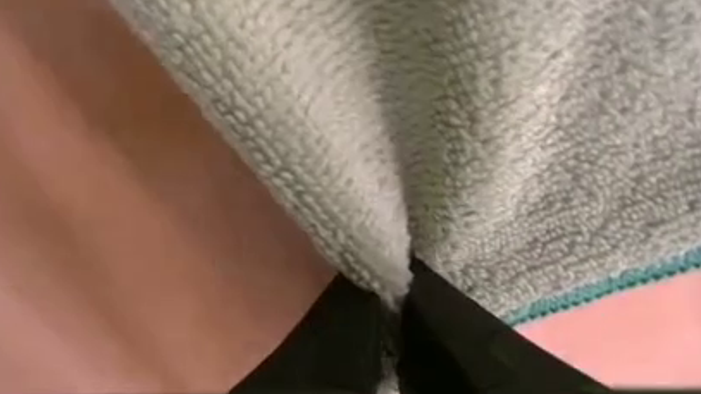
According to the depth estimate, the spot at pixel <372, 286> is 9.1 cm from the camera.
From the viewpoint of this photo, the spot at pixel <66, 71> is 8.2 cm away.
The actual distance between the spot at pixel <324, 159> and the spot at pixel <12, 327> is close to 7.5 cm.
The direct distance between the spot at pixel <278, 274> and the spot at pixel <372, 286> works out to 2.1 cm.
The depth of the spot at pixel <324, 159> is 9.4 cm.
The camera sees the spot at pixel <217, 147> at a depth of 8.9 cm.
